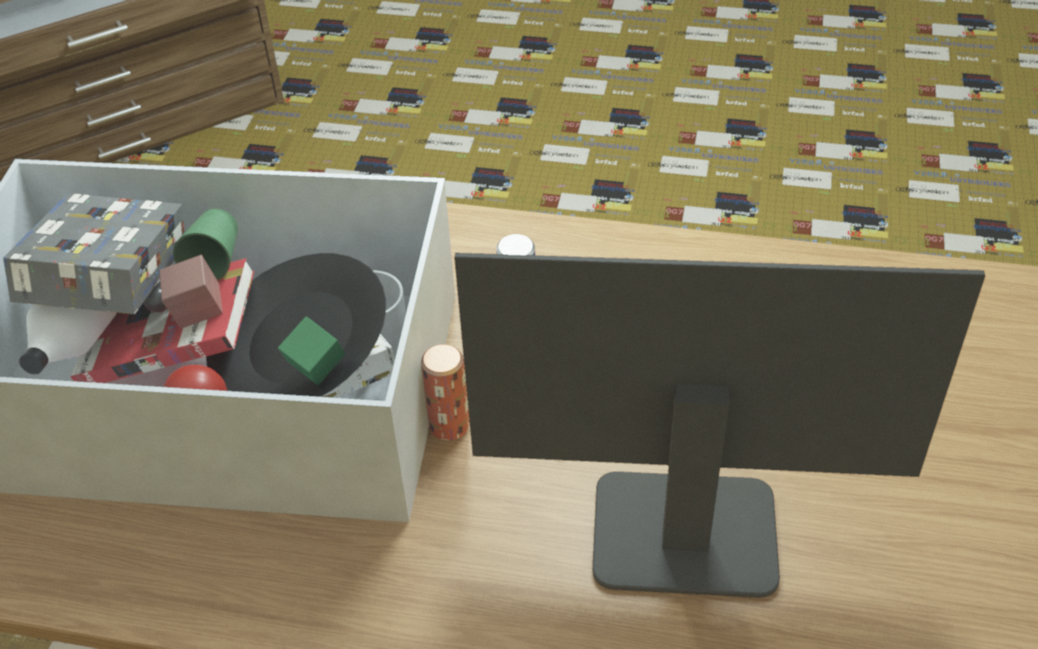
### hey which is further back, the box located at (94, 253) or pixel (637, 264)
the box located at (94, 253)

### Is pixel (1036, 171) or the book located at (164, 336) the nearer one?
the book located at (164, 336)

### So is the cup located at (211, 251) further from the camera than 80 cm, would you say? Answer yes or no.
yes

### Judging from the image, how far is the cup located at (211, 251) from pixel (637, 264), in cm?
about 73 cm

